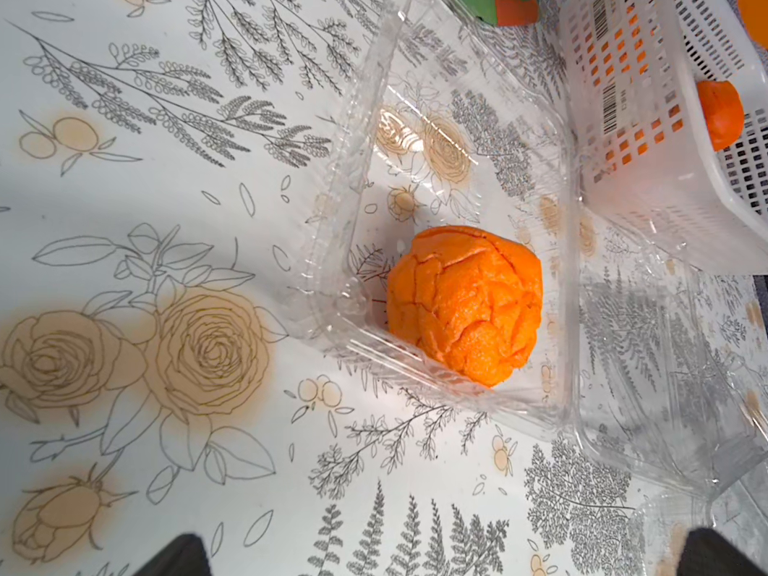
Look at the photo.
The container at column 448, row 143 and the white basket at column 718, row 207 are 0.18 meters apart.
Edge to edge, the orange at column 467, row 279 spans 0.06 meters.
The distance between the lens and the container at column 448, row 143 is 0.29 meters.
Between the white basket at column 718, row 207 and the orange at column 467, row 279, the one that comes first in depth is the orange.
